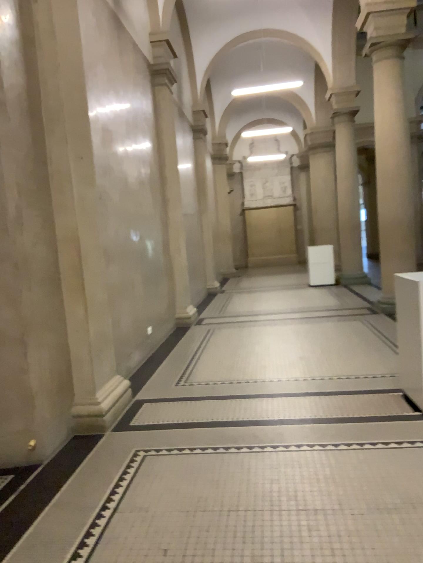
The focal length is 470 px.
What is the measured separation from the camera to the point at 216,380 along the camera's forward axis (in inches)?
183

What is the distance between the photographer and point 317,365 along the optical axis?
482cm

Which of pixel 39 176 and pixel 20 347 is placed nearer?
pixel 20 347

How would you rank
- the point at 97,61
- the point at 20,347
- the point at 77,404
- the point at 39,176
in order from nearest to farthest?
the point at 20,347 < the point at 39,176 < the point at 77,404 < the point at 97,61

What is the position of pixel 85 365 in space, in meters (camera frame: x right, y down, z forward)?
(-1.00, 0.67, 3.74)

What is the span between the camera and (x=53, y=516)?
8.34 ft

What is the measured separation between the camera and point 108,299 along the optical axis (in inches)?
169

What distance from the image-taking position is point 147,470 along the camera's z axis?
9.73 ft

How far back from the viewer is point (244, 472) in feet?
9.29

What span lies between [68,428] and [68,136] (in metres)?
2.28

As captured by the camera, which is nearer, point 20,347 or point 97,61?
point 20,347

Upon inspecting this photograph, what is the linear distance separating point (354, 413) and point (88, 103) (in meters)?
3.35

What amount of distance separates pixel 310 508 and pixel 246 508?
12.8 inches

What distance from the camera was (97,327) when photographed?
3896mm

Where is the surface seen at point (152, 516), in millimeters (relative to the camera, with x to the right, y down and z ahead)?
(-314, 1234, 2467)

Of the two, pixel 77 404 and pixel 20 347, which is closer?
pixel 20 347

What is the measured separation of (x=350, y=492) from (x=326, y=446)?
565 millimetres

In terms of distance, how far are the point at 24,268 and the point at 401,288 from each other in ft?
9.34

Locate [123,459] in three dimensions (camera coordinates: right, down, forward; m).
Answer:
(-0.59, 1.20, 3.16)

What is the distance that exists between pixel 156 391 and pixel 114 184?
2133 mm

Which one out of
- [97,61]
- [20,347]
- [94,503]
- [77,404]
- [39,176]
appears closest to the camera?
[94,503]

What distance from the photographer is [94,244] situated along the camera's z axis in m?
3.93

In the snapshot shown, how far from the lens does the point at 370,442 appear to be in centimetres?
310
